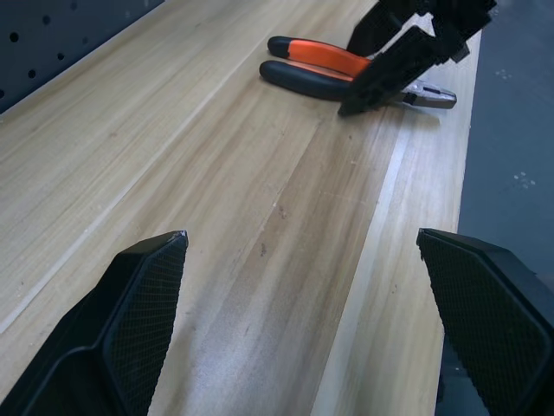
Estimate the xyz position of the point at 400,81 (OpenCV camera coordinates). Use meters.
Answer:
(0.079, -0.083, 0.218)

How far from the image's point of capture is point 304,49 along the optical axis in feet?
0.926

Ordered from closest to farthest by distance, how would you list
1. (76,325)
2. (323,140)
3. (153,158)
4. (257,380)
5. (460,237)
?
1. (76,325)
2. (460,237)
3. (257,380)
4. (153,158)
5. (323,140)

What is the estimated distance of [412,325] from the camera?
17.5cm

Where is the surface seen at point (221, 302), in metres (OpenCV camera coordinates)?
(-0.027, 0.046, 0.168)

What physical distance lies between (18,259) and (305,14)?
322mm

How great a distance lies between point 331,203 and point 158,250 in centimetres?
14.5

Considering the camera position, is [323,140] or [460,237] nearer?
[460,237]

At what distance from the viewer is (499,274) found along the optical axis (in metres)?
0.069

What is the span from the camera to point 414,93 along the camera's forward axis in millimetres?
256

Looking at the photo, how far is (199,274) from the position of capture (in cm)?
17.5

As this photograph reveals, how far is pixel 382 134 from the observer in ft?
0.839

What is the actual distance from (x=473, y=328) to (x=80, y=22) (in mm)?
296

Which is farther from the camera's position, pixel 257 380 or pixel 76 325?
pixel 257 380

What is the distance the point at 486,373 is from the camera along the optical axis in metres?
0.071

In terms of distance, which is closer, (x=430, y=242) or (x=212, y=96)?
(x=430, y=242)

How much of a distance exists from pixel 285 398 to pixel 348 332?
4.4cm

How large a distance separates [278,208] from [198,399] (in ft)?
0.353

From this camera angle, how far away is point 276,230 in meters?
0.196

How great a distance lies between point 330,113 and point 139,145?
139 mm

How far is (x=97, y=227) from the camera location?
0.182m

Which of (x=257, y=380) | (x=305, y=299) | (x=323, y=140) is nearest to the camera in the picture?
(x=257, y=380)

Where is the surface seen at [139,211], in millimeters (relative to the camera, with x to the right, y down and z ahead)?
(-77, 1, 191)
